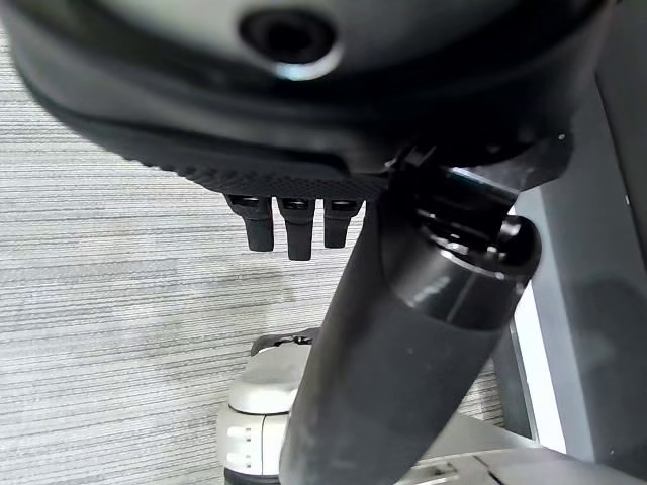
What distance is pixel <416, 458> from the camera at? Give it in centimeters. 9 cm
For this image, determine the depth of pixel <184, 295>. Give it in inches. 22 in
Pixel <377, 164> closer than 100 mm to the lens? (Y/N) Y
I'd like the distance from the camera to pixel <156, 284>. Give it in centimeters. 54 cm
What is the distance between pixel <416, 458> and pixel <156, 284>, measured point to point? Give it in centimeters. 57 cm
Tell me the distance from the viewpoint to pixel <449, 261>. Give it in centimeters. 6 cm
